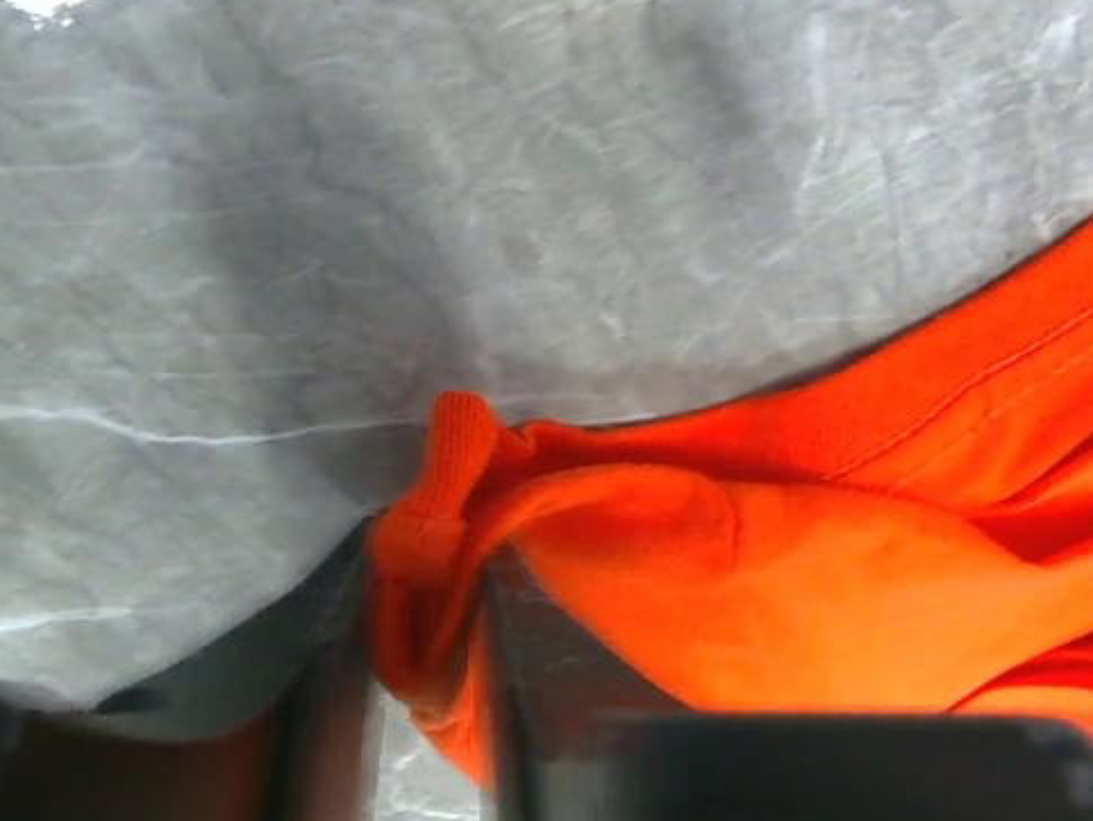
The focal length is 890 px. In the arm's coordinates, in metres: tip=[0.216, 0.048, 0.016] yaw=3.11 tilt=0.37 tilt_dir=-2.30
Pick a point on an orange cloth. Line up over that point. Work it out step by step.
Orange cloth: at (953, 524)
Spot straight below the gripper: (431, 539)
Gap right in the image ≈ 0.099 m
Gap up in the image ≈ -0.010 m
Image right, in the arm's axes = (cos(yaw), sin(yaw)) = (cos(3.11), sin(3.11)) = (-1.000, 0.032)
Image up, in the arm's axes = (-sin(yaw), cos(yaw)) = (-0.032, -1.000)
Move = gap right × image right + gap up × image up = 0.099 × (-1.000, 0.032) + (-0.010) × (-0.032, -1.000) = (-0.099, 0.013) m
Goal = tip + move = (0.216, 0.048) + (-0.099, 0.013) = (0.117, 0.061) m
Distance to move = √((-0.099)² + 0.013²) = 0.100 m
Already lined up (within 0.02 m)? 0.100 ≥ 0.02, so no
